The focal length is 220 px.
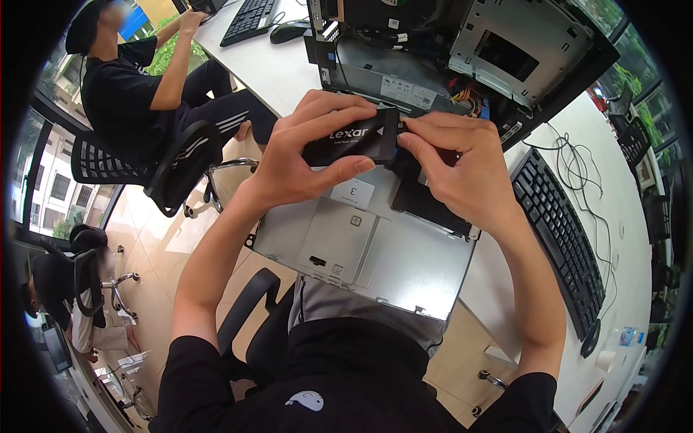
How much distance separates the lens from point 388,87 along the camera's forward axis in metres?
0.273

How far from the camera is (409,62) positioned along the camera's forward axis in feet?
0.843

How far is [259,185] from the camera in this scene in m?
0.202

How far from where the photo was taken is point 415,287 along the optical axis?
0.273 meters

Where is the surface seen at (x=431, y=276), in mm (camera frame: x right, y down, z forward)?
(107, 81, 273)

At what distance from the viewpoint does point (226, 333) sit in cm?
40.8

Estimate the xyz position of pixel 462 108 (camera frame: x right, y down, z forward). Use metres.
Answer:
(0.153, -0.147, 0.251)

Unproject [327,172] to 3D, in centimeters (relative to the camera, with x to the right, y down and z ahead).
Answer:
(-2.1, -3.8, 19.4)

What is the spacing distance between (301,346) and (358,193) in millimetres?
353

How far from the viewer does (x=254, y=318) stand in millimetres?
590

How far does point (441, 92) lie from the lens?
24.7 cm

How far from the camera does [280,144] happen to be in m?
0.174

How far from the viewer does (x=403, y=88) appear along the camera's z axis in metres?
0.265

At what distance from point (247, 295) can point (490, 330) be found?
0.484m

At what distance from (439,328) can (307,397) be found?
0.385 m

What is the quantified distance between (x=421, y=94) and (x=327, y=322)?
1.555ft
